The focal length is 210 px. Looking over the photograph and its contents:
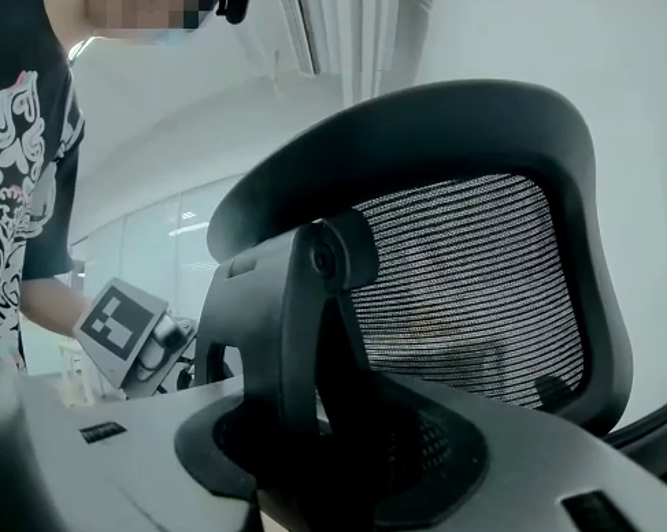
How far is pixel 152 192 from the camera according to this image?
187.0 centimetres

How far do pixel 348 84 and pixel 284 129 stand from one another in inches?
30.59

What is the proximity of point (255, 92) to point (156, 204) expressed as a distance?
67.13 inches

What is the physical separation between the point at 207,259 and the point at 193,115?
5.919ft

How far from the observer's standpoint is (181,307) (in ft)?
5.524

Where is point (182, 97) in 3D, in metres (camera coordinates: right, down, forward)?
(-1.691, -1.880, 1.608)

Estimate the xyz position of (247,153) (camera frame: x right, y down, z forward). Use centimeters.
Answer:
(-86.0, -111.6, 181.8)

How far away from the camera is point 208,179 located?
5.978 feet

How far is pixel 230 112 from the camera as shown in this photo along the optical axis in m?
1.870

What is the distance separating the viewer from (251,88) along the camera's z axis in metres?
1.795

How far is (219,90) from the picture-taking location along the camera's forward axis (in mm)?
1713

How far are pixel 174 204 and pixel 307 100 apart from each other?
1.803m

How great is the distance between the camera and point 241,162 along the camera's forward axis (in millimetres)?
1813

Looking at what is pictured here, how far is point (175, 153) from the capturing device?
1873 mm

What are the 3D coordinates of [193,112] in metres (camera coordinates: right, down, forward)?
(-1.663, -1.817, 1.833)

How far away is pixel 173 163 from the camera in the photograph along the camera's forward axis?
6.138ft

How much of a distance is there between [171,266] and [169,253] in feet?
0.466
